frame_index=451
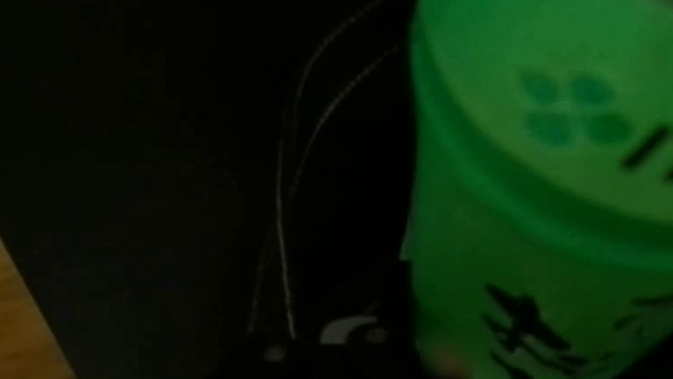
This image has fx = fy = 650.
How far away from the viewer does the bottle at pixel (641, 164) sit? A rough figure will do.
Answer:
7 cm
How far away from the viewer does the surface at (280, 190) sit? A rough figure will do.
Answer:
36 cm
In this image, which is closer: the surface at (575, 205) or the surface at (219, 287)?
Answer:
the surface at (575, 205)
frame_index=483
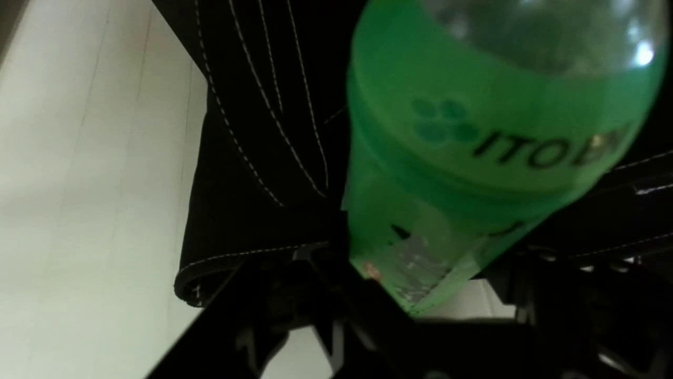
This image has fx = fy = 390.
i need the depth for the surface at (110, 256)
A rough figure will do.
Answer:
47 cm
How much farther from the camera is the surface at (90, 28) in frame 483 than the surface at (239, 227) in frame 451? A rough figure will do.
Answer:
28 cm
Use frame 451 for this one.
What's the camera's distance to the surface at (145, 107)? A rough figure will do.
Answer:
36 cm
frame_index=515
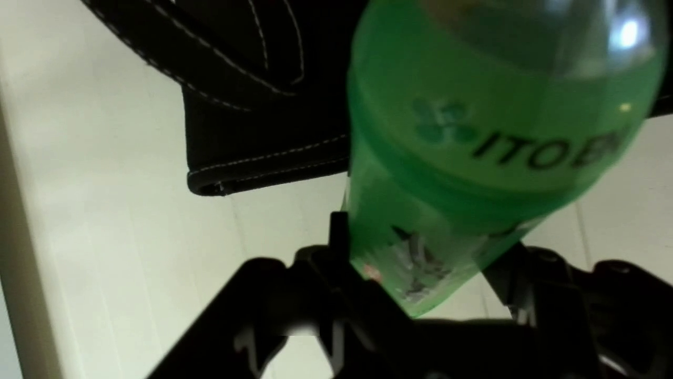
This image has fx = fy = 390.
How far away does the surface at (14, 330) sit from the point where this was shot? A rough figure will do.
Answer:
57 cm
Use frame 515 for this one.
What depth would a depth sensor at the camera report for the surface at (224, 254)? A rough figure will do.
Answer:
46 cm
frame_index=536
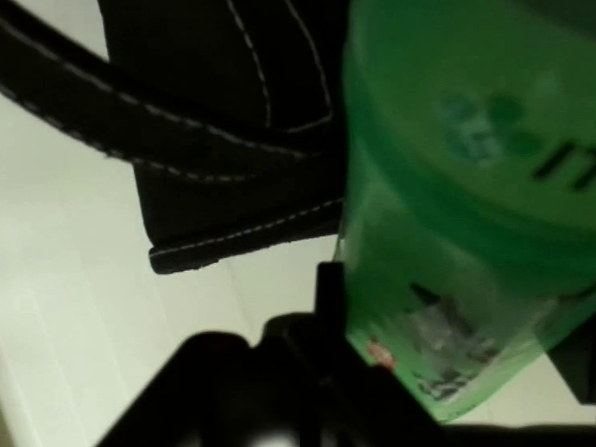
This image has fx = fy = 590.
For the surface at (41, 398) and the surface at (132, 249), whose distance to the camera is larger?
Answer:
the surface at (41, 398)
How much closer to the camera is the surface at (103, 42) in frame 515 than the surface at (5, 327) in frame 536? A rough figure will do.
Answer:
14 cm
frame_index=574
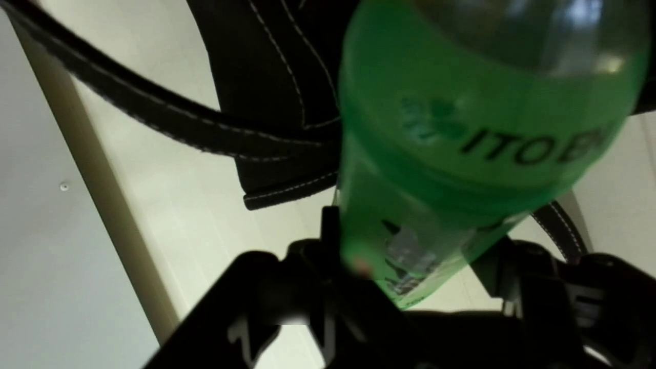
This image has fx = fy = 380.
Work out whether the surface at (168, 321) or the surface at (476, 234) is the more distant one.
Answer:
the surface at (168, 321)
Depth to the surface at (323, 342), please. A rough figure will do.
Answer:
11 cm
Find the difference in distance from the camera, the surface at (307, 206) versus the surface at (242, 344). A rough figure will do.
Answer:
37 cm
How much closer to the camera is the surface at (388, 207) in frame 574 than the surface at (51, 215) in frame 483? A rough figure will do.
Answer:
41 cm
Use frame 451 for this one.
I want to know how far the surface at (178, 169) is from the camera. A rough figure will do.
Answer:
37 cm
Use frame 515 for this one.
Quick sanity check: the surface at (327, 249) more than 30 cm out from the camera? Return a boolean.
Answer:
false
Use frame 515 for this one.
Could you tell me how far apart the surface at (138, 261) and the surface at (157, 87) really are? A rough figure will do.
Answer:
22 cm
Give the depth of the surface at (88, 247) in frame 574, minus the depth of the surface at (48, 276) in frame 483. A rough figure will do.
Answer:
16 cm
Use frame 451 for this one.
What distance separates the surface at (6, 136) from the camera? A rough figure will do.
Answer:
35 cm
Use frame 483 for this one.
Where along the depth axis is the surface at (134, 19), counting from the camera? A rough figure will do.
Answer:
65 cm
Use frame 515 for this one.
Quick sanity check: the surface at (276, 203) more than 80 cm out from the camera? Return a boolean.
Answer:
false
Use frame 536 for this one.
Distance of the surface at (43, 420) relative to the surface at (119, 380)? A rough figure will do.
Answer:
14 cm
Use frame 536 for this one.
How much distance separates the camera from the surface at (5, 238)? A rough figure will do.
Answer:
57 cm
